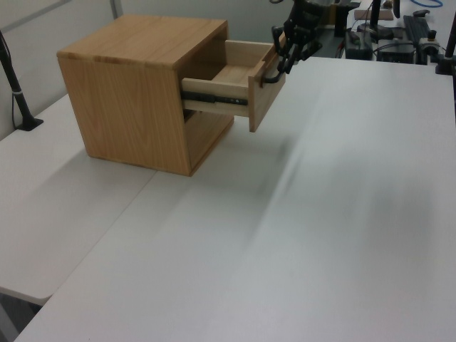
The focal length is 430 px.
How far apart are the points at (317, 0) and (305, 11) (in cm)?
3.7
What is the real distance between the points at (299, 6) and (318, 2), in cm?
4.6
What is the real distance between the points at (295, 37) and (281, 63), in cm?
7.5
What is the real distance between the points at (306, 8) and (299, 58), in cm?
13.3
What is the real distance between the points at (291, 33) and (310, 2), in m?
0.08
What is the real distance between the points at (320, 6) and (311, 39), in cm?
8.5
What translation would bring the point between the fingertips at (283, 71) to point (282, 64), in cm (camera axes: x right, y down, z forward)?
-0.5, -1.3, -2.3
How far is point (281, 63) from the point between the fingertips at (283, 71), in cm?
2.8
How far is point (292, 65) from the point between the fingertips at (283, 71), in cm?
2.8
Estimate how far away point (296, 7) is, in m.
1.01
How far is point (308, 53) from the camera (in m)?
1.08
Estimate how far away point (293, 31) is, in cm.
104.6
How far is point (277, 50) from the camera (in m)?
1.07
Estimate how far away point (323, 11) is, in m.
1.01
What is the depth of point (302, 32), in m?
1.05
